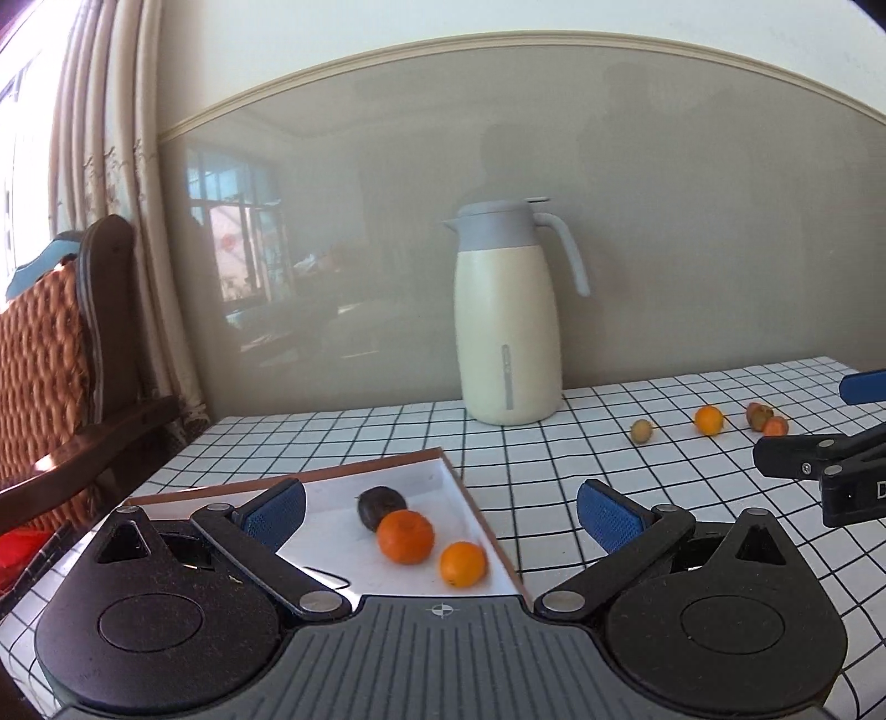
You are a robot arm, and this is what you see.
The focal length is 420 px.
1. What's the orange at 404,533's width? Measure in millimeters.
42 mm.
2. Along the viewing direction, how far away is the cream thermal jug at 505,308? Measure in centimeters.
46.3 cm.
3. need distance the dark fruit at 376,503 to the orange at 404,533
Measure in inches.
2.0 in.
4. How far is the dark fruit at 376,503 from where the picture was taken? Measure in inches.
12.8 in.
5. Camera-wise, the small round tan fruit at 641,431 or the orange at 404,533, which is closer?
The orange.
